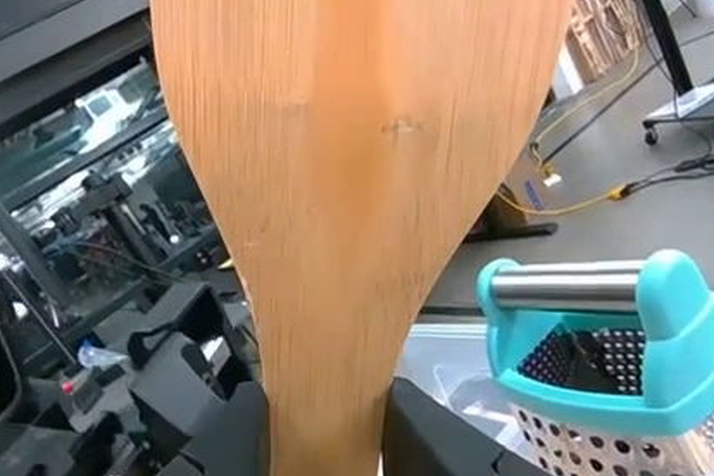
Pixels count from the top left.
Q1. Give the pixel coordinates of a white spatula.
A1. Not in this picture

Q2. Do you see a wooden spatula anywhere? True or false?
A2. True

